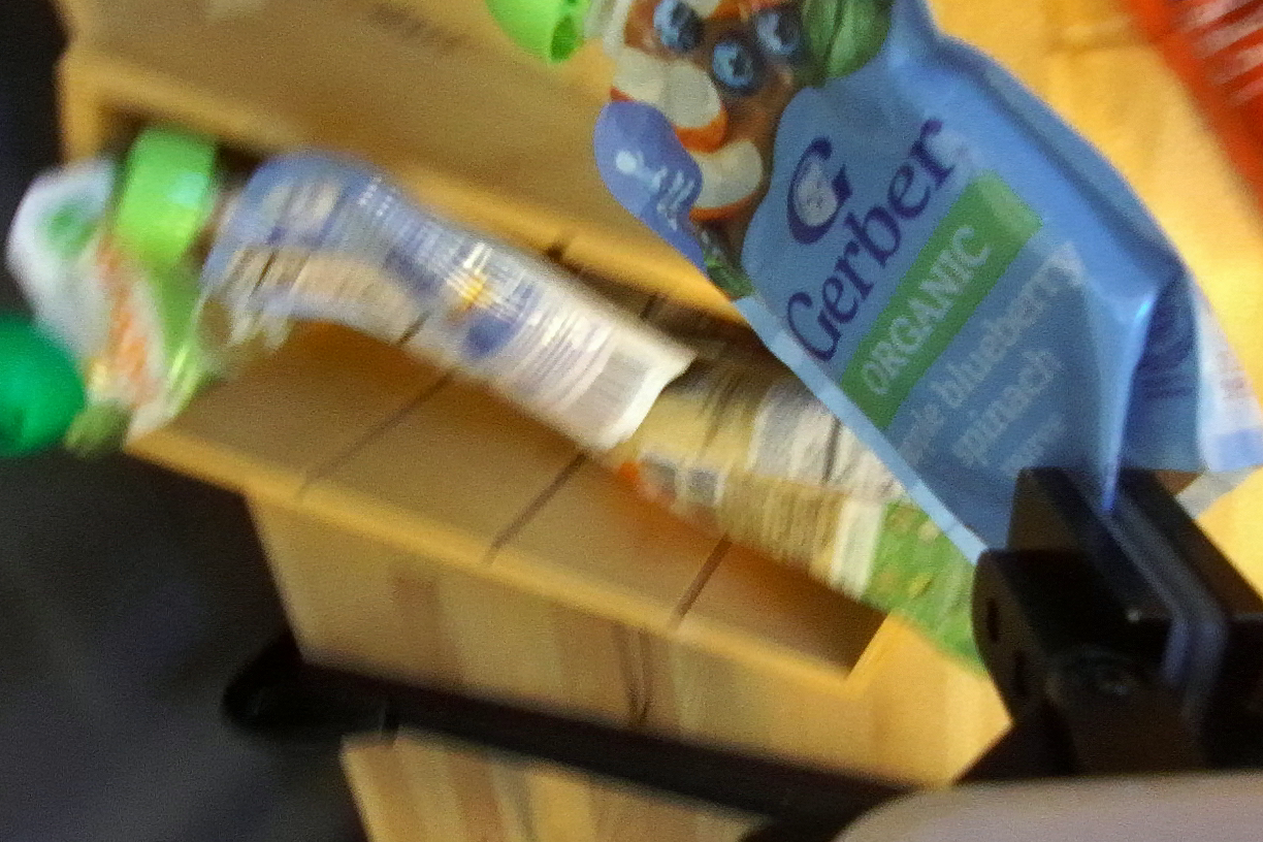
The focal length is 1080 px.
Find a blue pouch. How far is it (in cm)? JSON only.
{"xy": [933, 280], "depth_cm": 15.5}
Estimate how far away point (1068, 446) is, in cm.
14.7
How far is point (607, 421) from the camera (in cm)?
32.6
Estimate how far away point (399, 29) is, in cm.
33.7
